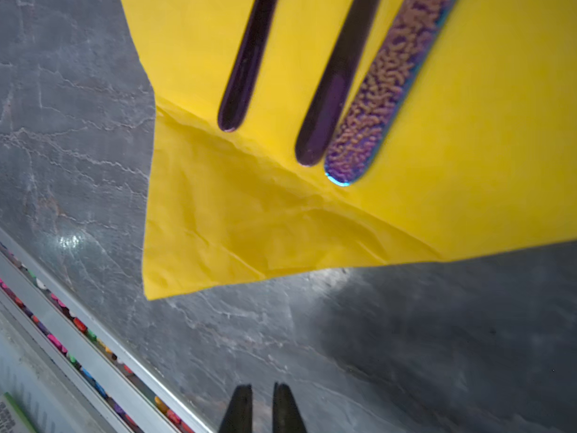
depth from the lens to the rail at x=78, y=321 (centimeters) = 19.6
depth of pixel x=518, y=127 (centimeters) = 8.9
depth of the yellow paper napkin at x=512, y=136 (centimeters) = 8.9
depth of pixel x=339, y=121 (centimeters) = 10.7
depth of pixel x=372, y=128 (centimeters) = 10.0
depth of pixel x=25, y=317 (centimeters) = 22.2
